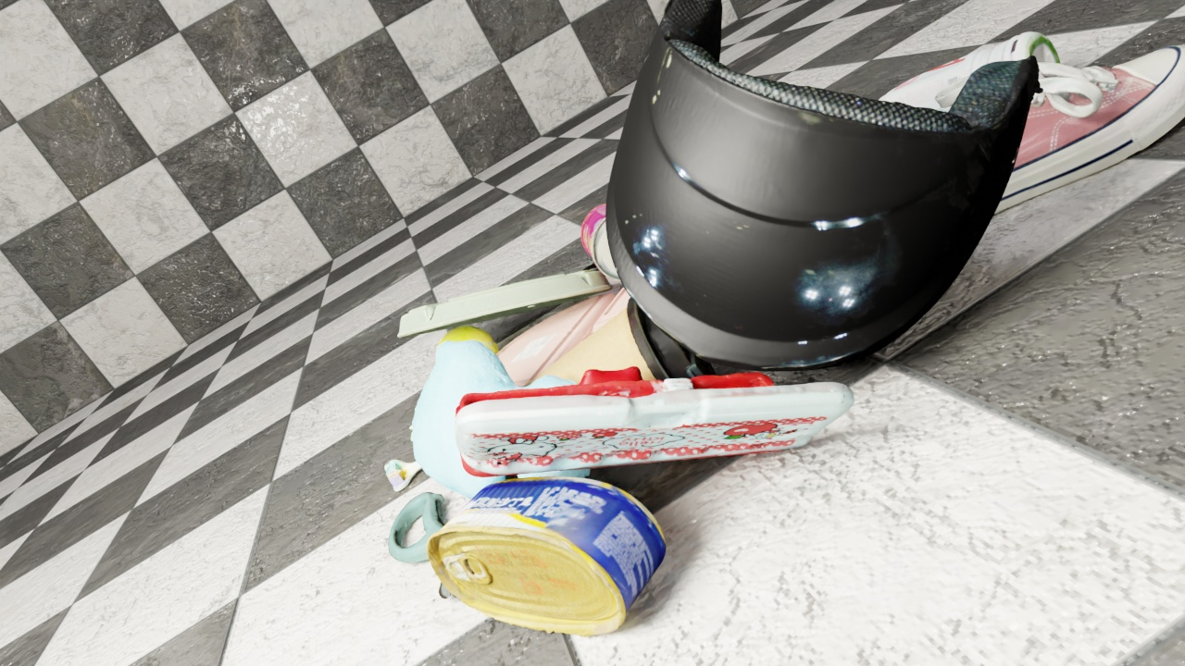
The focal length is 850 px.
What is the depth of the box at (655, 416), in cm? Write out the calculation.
Edge pixels: (456, 433), (854, 395)
True size ≈ 22.3 cm
Size in pixels = √((854 − 456)² + (433 − 395)²) = 400 px
Depth = focal length × true size / size in pixels = 850 × 22.3 / 400 = 47.4 cm
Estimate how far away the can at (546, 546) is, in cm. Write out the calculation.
Edge pixels: (430, 537), (662, 562)
True size ≈ 12.9 cm
Size in pixels = √((662 − 430)² + (562 − 537)²) = 233 px
Depth = focal length × true size / size in pixels = 850 × 12.9 / 233 = 47.1 cm
